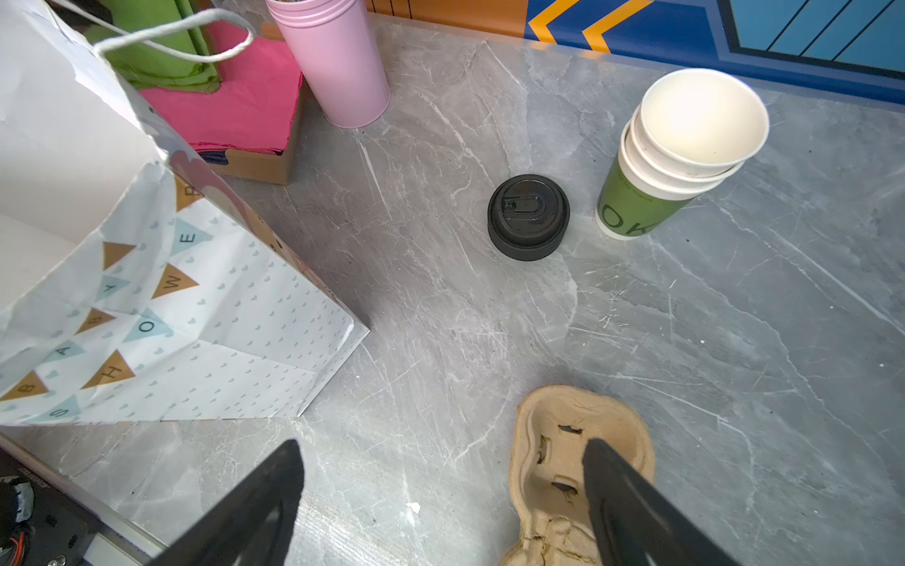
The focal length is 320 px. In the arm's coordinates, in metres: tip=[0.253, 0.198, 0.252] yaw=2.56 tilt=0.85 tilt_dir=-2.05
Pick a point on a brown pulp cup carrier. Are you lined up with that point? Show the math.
Brown pulp cup carrier: at (563, 415)
Going straight down, the gripper lands at: (466, 422)
Gap right in the image ≈ 0.086 m
Gap up in the image ≈ 0.005 m
Image right, in the arm's axes = (cos(yaw), sin(yaw)) = (cos(2.56), sin(2.56)) = (-0.836, 0.549)
Image up, in the arm's axes = (-sin(yaw), cos(yaw)) = (-0.549, -0.836)
Move = gap right × image right + gap up × image up = 0.086 × (-0.836, 0.549) + 0.005 × (-0.549, -0.836) = (-0.075, 0.043) m
Target = tip + move = (0.253, 0.198) + (-0.075, 0.043) = (0.178, 0.241) m
Distance to move = √((-0.075)² + 0.043²) = 0.086 m
Lined up (within 0.02 m)? 0.086 ≥ 0.02, so no
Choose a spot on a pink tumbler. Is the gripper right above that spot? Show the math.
Pink tumbler: at (325, 28)
Going straight down, the gripper lands at: (466, 422)
Gap right in the image ≈ -0.136 m
Gap up in the image ≈ 0.375 m
Image right, in the arm's axes = (cos(yaw), sin(yaw)) = (cos(2.56), sin(2.56)) = (-0.836, 0.549)
Image up, in the arm's axes = (-sin(yaw), cos(yaw)) = (-0.549, -0.836)
Move = gap right × image right + gap up × image up = -0.136 × (-0.836, 0.549) + 0.375 × (-0.549, -0.836) = (-0.092, -0.388) m
Target = tip + move = (0.253, 0.198) + (-0.092, -0.388) = (0.161, -0.190) m
Distance to move = √((-0.092)² + (-0.388)²) = 0.399 m
Lined up (within 0.02 m)? 0.399 ≥ 0.02, so no
